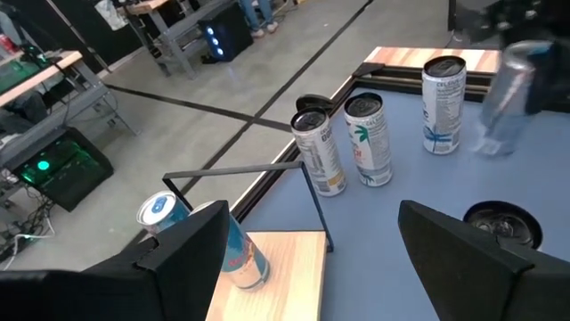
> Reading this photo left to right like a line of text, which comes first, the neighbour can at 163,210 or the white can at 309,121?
the neighbour can
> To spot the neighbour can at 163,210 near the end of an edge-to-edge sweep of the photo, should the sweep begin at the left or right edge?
right
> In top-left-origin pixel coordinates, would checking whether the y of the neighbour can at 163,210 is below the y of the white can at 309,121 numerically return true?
no
